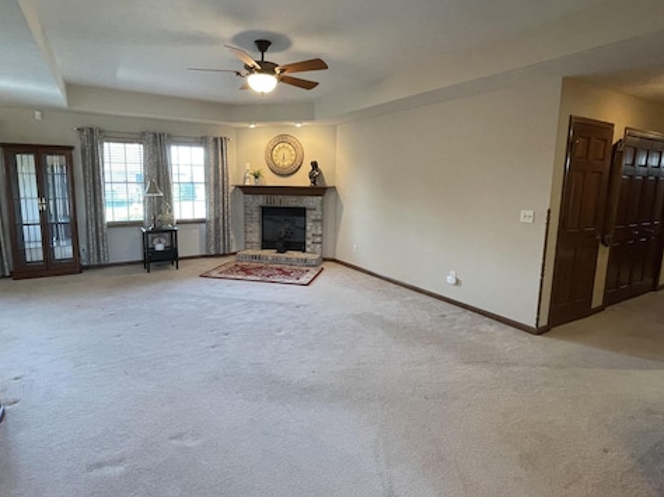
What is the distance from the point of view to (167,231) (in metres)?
6.03

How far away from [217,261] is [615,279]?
5.91 metres

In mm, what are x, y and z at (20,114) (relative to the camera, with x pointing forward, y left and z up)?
(4939, 4579, 1977)

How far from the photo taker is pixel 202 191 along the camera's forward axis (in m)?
6.65

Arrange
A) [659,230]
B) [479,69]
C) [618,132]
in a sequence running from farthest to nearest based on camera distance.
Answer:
[659,230] → [618,132] → [479,69]

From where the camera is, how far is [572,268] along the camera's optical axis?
4108 mm

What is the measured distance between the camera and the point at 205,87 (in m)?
5.00

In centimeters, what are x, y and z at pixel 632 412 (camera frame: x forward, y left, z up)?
(266, -199, -108)

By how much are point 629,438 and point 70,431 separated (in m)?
3.35

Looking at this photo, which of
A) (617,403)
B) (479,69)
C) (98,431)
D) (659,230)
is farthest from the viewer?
(659,230)

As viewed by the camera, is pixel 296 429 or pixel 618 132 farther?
pixel 618 132

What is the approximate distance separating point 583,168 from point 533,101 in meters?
0.89

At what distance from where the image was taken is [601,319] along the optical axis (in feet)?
14.5

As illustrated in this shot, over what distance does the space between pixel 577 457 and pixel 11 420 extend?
3.38 meters

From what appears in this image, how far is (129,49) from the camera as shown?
351cm

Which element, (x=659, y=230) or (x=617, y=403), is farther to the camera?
(x=659, y=230)

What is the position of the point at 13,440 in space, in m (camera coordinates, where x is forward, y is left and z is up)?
(2.06, 1.86, -1.11)

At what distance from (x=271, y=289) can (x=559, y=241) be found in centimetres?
345

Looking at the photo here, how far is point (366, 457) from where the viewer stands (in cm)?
211

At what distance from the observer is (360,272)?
246 inches

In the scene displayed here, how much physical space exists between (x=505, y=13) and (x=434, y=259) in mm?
2864

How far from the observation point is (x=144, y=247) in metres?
5.74

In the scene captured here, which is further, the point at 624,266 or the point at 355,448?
the point at 624,266
